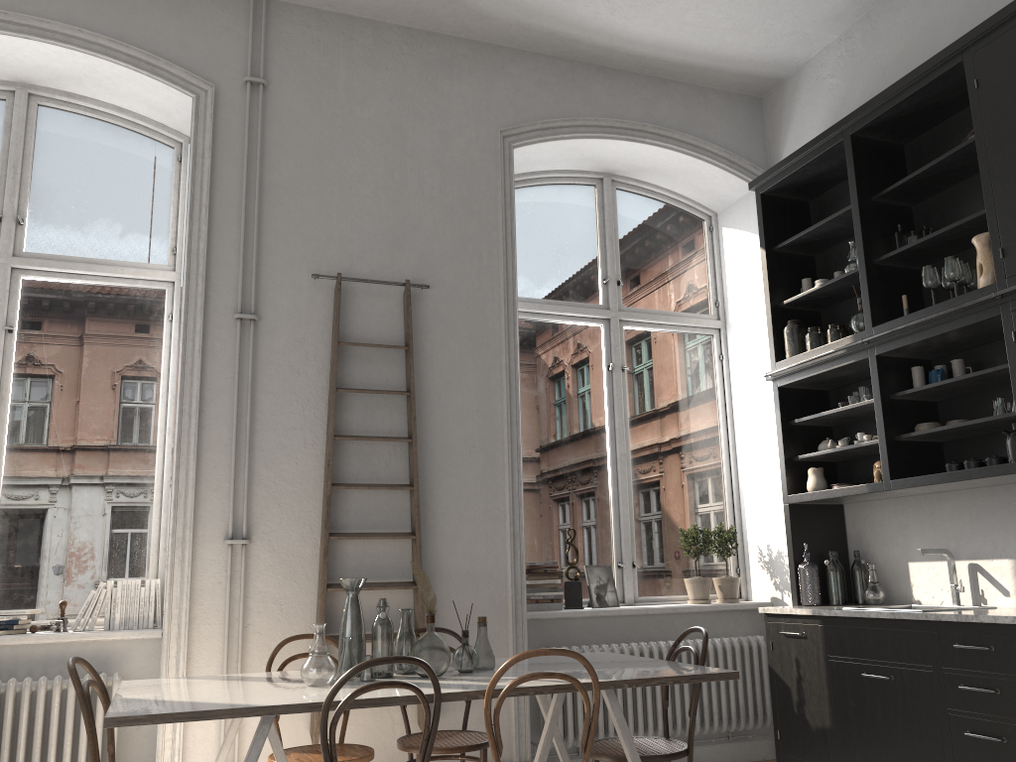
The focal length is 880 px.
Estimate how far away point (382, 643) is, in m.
3.432
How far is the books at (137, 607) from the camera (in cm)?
448.5
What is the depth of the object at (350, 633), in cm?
355.1
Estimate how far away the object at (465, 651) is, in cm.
358.5
